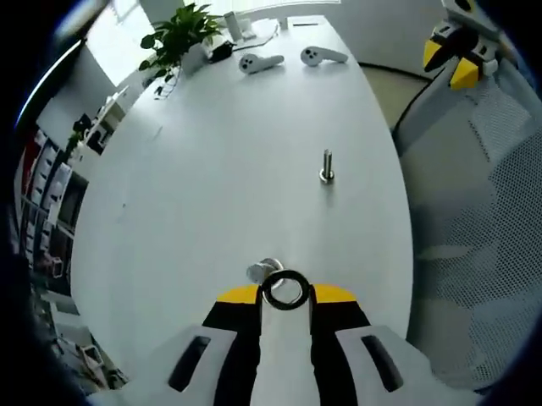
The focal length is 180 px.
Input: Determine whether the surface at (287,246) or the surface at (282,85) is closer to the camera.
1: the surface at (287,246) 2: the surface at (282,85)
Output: 1
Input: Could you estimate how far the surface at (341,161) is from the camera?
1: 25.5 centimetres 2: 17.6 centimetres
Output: 1
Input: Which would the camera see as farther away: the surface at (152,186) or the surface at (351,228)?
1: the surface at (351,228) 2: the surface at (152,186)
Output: 2
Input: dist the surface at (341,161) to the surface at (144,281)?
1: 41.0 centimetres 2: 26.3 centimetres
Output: 1
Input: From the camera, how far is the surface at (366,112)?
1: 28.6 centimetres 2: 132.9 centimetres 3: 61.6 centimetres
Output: 1
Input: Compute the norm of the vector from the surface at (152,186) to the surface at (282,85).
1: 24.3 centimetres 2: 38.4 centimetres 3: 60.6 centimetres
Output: 2
